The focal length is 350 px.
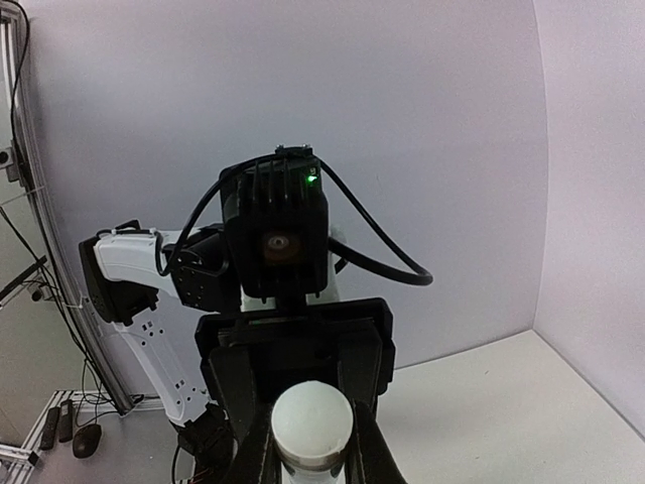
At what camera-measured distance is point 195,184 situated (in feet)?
1.913

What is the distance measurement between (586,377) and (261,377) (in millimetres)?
783

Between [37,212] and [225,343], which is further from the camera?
[37,212]

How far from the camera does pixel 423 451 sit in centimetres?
52.8

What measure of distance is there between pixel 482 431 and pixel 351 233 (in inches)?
18.11

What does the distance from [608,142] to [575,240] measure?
224mm

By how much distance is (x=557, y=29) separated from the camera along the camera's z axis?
1.600 feet

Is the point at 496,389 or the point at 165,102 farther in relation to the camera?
the point at 496,389

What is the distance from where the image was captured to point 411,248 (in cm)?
66.5

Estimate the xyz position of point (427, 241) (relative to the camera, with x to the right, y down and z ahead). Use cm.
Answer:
(22.3, -0.2, 66.4)

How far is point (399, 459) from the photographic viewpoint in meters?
0.523

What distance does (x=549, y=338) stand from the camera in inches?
27.89

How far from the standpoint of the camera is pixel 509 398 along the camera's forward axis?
0.590 metres

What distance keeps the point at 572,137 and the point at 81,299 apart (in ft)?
3.520

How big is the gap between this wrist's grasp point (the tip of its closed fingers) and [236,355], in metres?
0.067

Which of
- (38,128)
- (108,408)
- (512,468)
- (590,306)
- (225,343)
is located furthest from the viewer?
(108,408)

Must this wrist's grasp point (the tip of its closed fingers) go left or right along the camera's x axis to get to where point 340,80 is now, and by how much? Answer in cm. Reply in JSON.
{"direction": "right", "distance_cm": 4.3}

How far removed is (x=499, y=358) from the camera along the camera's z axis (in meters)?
0.710

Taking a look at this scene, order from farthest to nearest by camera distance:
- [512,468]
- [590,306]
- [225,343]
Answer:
[590,306] → [512,468] → [225,343]

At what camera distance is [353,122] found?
578 millimetres

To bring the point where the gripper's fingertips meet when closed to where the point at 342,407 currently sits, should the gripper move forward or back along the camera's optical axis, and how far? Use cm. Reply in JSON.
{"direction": "back", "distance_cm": 2.5}

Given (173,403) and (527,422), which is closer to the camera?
(173,403)

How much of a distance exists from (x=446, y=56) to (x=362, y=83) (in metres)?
0.178

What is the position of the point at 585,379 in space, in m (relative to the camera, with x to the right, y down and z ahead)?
(0.598, 0.304, 0.565)

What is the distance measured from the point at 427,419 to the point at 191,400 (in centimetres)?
44.1

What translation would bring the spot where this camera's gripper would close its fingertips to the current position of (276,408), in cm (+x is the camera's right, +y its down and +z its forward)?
(-0.8, -1.6, -2.3)

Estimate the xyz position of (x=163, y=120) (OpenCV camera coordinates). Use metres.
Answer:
(-0.265, -0.213, 0.541)
